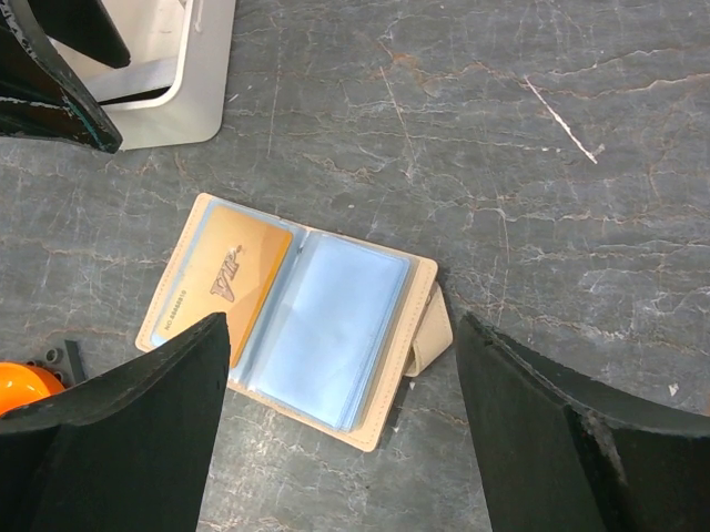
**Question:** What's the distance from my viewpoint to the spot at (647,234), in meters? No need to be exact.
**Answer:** ~0.25 meters

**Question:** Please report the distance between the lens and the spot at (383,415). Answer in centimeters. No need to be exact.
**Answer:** ~24 centimeters

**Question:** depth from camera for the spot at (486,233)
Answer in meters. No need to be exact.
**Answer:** ~0.27 meters

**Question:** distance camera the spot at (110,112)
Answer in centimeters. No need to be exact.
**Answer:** ~27 centimeters

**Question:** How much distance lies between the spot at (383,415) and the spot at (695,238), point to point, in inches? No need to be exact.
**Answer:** ~7 inches

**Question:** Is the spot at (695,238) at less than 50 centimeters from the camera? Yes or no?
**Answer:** Yes

